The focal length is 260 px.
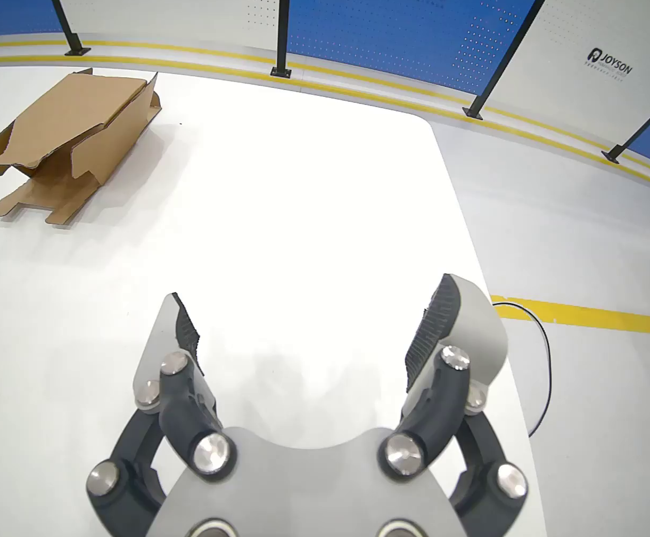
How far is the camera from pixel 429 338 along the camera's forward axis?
90 mm

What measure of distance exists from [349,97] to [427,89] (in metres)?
0.621

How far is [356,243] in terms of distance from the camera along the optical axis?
258 millimetres

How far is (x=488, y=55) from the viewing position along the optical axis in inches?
63.56

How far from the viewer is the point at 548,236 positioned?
4.523 feet

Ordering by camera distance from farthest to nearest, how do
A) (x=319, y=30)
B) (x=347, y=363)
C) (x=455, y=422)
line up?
(x=319, y=30), (x=347, y=363), (x=455, y=422)

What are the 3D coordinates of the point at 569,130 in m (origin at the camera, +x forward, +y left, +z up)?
(1.997, -2.027, 1.139)

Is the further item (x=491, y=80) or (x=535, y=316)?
(x=491, y=80)

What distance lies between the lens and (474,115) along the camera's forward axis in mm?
1892

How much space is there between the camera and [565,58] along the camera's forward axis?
1595 mm

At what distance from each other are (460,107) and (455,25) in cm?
56.3

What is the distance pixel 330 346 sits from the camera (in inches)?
7.82

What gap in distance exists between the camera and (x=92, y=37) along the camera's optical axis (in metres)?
1.475

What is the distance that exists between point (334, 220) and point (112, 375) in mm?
221

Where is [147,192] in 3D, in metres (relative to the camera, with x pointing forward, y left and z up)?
(0.261, 0.186, 0.078)

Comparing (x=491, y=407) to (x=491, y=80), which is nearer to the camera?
(x=491, y=407)

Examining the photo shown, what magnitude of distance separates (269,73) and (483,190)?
1.591 m

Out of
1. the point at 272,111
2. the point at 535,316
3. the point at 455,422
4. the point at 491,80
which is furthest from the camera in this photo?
the point at 491,80

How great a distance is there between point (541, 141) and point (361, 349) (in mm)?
2619

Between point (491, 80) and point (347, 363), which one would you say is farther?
point (491, 80)

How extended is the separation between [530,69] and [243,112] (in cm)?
237.4

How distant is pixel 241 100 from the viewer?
1.249 ft

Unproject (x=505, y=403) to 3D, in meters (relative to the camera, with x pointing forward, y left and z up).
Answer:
(0.201, -0.142, -0.107)
